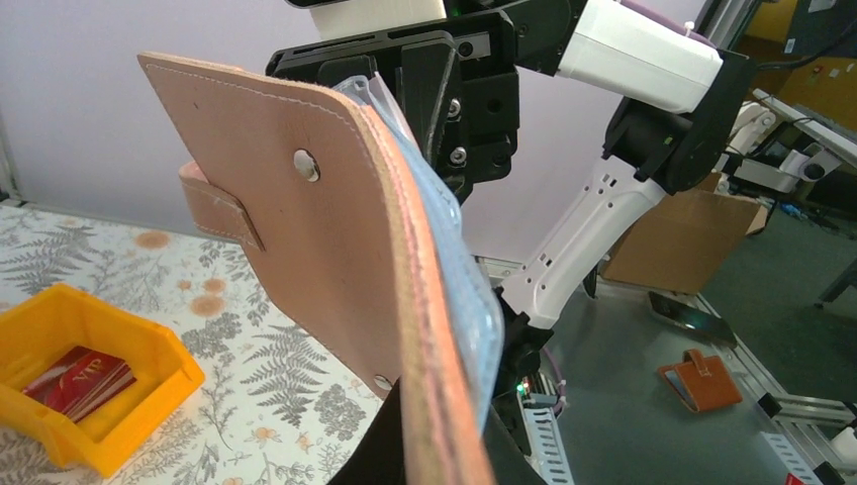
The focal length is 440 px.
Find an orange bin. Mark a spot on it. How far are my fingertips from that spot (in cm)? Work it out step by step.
Where the fingertips would meet: at (438, 399), depth ≈ 9.5 cm
Orange bin: at (64, 318), depth ≈ 46.7 cm
Ahead = object depth - fingertip depth = 46.7 - 9.5 = 37.2 cm
Right of the fingertips ≈ -39.7 cm
Down from the fingertips ≈ 4.9 cm
Straight-line distance = √(ahead² + right² + down²) = √(37.2² + (-39.7)² + 4.9²) = 54.6 cm
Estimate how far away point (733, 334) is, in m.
0.820
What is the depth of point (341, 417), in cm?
50.1
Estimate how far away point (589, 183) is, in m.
0.454
